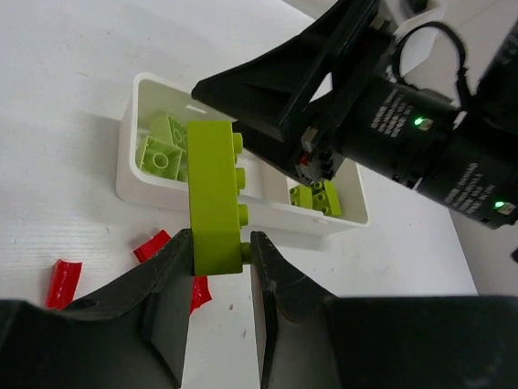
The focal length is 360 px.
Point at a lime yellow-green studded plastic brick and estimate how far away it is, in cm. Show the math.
Location: (216, 214)
Opposite edges: (212, 120), (223, 273)
Span in pixels = sqrt((223 - 212)^2 + (273 - 120)^2) = 153 px
True span ≈ 6.3 cm
Depth = focal length * true span / span in pixels = 360 * 6.3 / 153 = 14.8 cm
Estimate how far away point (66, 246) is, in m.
0.264
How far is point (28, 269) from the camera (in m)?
0.244
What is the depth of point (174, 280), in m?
0.096
